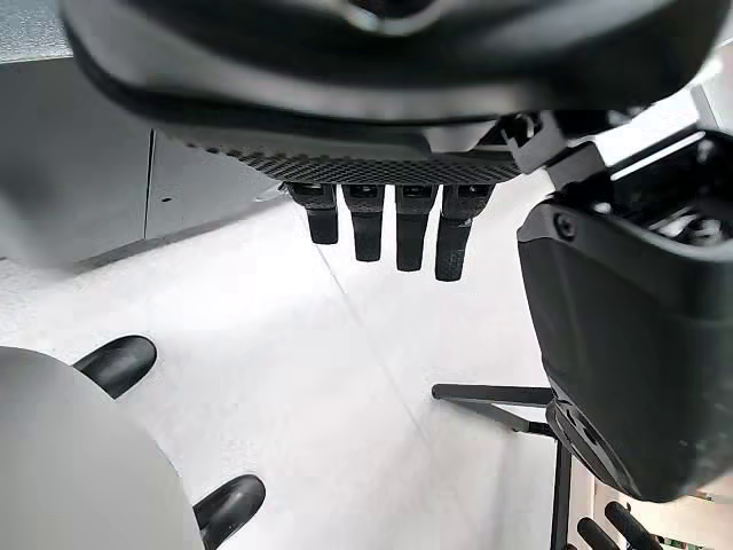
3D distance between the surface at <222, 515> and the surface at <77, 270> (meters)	0.399
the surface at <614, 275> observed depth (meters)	0.079
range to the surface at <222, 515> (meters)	0.486
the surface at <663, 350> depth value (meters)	0.079
